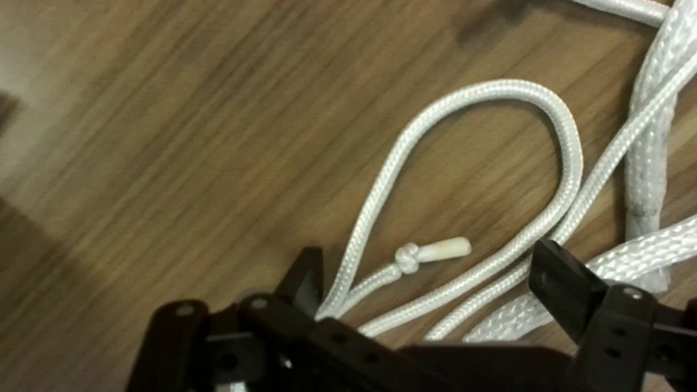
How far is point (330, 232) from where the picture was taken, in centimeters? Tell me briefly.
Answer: Looks like 15.1 centimeters.
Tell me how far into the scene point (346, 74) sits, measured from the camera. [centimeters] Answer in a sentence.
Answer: I'd estimate 13.4 centimeters.
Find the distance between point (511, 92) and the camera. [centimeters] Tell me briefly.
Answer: Somewhere near 14.4 centimeters.
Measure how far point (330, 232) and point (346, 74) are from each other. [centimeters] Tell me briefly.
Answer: Roughly 5.8 centimeters in a straight line.
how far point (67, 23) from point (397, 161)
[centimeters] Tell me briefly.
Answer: Just about 11.0 centimeters.
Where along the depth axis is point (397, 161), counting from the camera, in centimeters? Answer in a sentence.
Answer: It's about 14.5 centimeters away.
